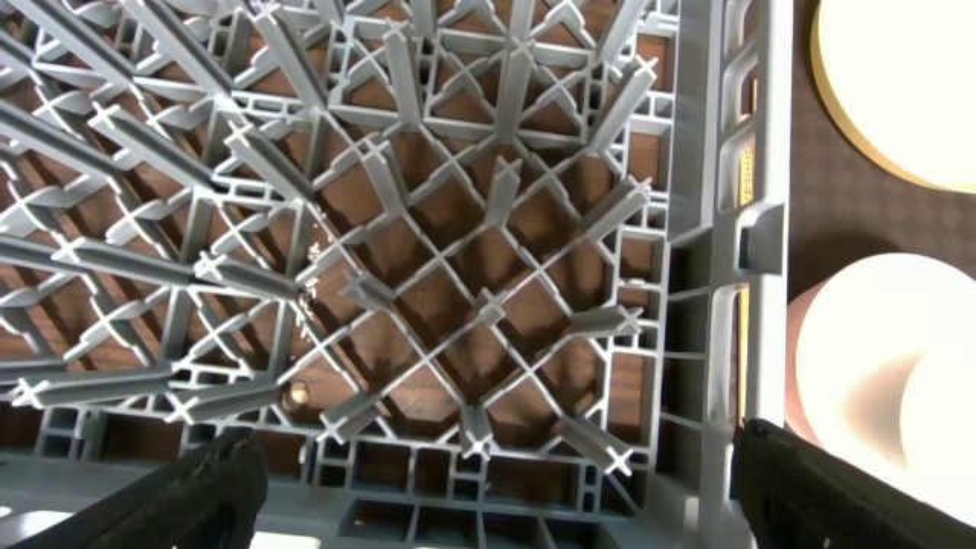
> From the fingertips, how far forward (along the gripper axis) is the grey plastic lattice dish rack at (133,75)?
~21.6 centimetres
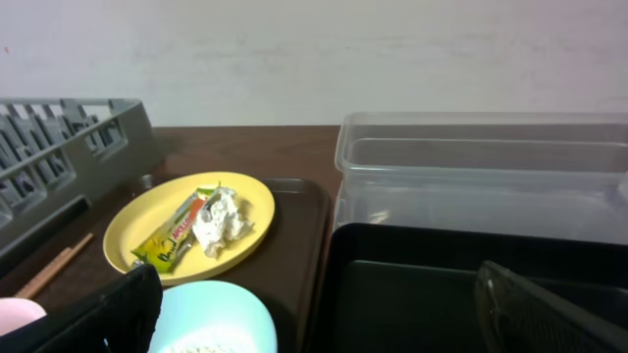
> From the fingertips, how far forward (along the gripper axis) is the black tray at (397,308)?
~12.9 centimetres
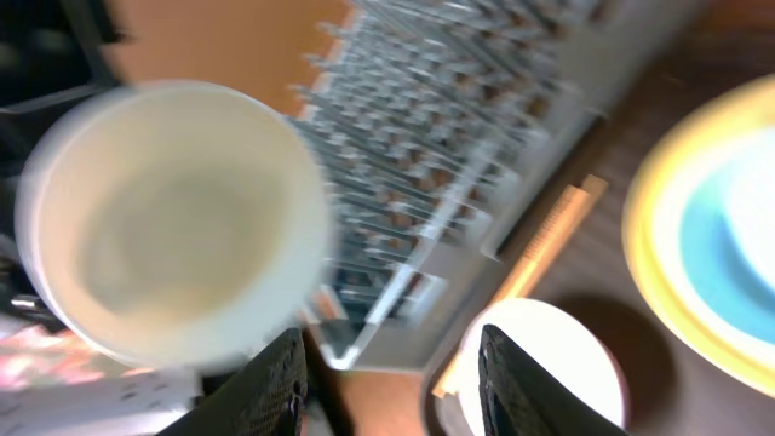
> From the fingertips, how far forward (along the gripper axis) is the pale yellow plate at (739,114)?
~18.5 centimetres
